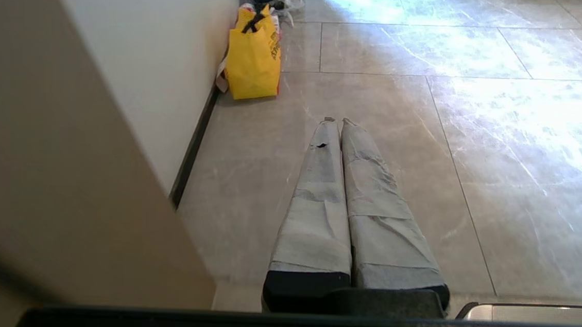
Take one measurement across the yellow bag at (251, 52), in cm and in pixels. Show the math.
Physical size ≈ 30.1 cm
Opposite edges: (248, 10), (256, 97)
Size in the image = √((256 - 248)² + (97 - 10)²) = 87 px
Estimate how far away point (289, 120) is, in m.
1.124
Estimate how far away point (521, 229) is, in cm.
84.2
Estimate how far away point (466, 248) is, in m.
0.809
